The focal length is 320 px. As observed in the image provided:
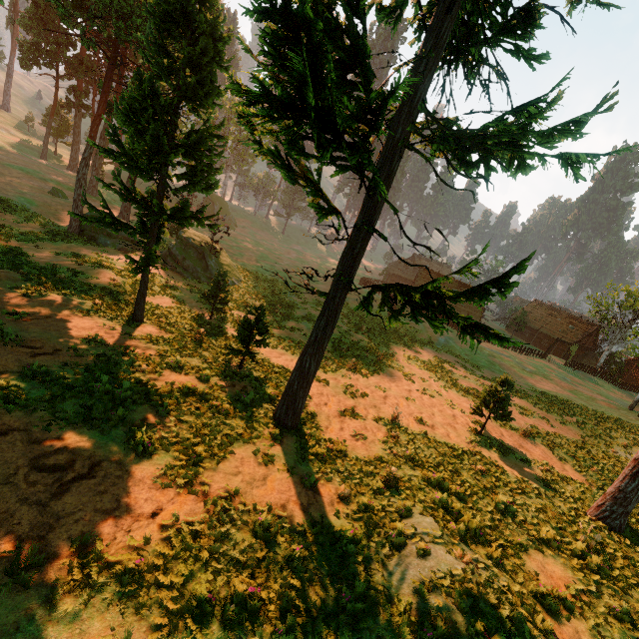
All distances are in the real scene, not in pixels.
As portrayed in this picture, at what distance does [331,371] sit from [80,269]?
56.8 ft

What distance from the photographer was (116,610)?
504 centimetres

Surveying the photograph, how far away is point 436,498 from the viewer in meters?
10.7

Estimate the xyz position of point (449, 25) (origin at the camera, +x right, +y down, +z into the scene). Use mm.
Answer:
(3473, -7837, 8516)

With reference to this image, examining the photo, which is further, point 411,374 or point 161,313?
point 411,374

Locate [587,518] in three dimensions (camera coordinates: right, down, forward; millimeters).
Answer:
(10003, 7433, 11922)

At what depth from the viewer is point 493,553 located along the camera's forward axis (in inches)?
348

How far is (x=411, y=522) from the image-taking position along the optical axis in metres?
9.14

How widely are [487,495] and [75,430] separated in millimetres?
13316

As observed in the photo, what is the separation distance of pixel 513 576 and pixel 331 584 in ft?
16.9

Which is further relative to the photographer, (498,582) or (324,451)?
(324,451)

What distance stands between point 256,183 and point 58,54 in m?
38.0

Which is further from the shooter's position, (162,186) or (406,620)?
(162,186)

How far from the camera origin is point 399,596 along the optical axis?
6719mm

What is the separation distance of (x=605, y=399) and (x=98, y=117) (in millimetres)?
56658

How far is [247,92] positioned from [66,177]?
5086 centimetres

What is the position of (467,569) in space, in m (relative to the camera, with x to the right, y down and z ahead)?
(3.34, 5.64, 7.20)

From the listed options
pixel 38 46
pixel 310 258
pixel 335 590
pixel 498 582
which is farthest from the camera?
pixel 310 258

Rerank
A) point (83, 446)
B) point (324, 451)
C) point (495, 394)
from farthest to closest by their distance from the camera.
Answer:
point (495, 394), point (324, 451), point (83, 446)

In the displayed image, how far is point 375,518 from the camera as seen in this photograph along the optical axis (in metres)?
9.07

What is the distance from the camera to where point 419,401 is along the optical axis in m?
19.4

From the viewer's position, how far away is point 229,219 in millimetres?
63906

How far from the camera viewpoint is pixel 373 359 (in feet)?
79.4
